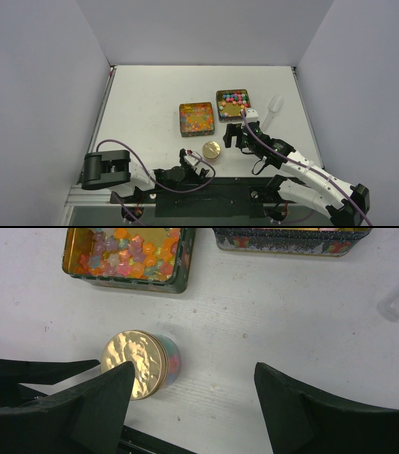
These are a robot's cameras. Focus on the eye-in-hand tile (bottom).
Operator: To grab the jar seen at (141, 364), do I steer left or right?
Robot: left
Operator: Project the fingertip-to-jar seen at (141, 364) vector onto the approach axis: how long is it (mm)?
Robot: 48
